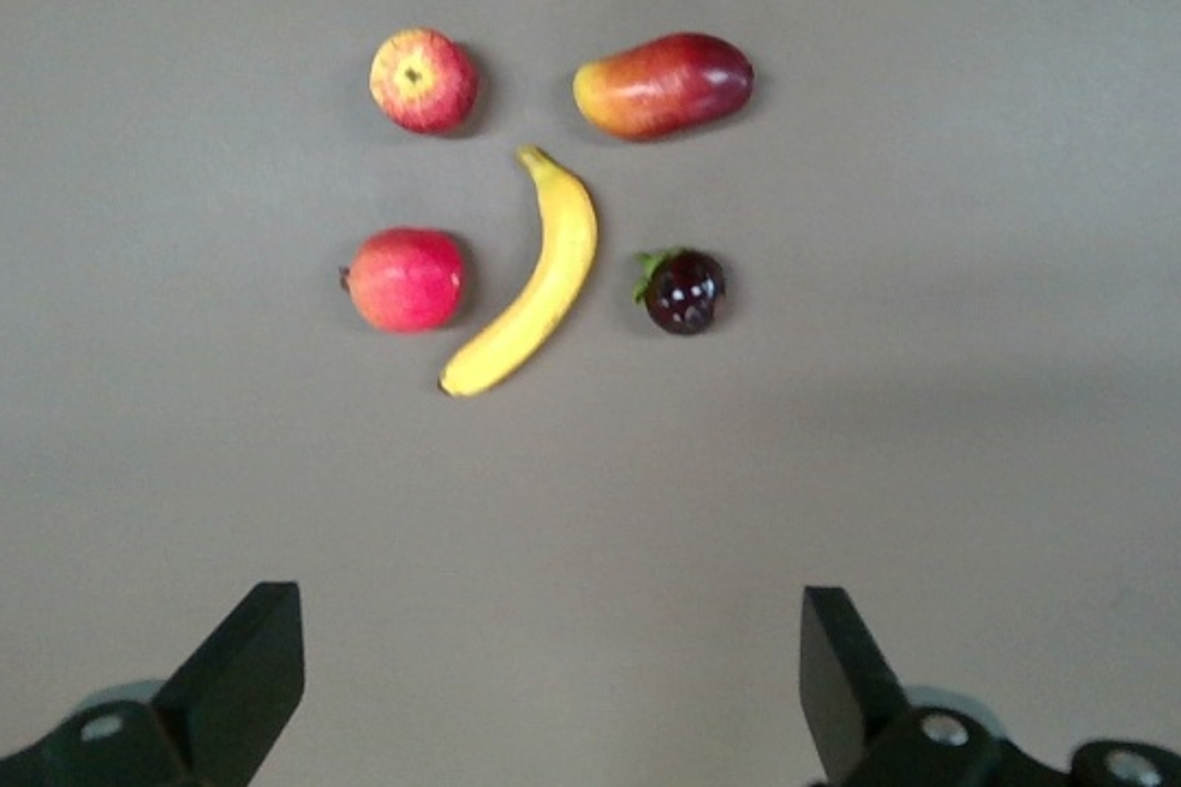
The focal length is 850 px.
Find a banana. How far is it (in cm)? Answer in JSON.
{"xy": [517, 333], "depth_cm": 60.6}
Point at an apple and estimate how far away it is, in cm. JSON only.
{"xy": [425, 81], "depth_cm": 56.4}
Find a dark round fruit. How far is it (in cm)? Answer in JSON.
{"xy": [681, 294], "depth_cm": 58.1}
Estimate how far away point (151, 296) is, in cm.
66.0
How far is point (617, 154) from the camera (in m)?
0.62
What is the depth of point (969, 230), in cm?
61.1
